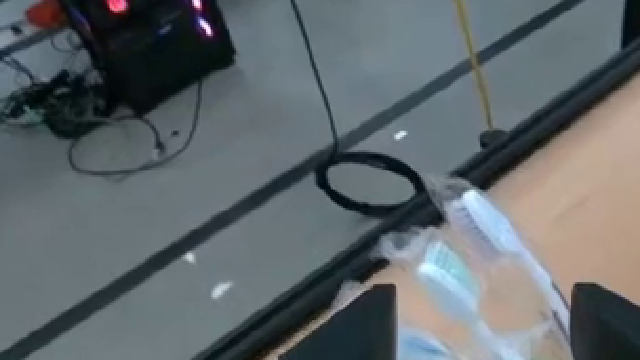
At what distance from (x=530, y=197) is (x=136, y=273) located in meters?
1.476

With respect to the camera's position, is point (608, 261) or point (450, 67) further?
point (450, 67)

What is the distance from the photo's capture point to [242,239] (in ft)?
5.699

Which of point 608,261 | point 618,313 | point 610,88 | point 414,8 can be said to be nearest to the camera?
point 618,313

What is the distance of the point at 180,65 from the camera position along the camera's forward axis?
2410mm

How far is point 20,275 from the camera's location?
1.872 meters

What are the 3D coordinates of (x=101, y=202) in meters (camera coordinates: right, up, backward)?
(-0.658, -0.072, -2.033)

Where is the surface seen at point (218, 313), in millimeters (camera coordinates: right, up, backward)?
(-242, -327, -1564)

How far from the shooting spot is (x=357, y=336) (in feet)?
0.272

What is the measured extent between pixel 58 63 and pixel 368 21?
1228mm

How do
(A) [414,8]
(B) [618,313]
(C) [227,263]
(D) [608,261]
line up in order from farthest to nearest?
(A) [414,8] → (C) [227,263] → (D) [608,261] → (B) [618,313]

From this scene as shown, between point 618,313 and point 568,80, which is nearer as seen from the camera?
point 618,313

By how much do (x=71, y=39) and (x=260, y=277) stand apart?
4.529 ft

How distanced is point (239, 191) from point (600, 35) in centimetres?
135.1

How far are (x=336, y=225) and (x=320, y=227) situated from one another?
4.4 cm

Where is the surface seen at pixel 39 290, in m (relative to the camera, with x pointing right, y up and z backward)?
(-0.747, -0.301, -1.802)

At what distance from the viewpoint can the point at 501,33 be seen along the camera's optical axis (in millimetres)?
2221

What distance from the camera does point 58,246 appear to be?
6.315 feet

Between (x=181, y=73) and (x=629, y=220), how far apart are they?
2187 millimetres

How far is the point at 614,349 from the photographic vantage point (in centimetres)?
8.0

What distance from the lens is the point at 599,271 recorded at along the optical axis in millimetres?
379

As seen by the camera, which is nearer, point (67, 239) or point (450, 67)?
point (67, 239)

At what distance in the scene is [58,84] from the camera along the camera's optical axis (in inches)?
100.08
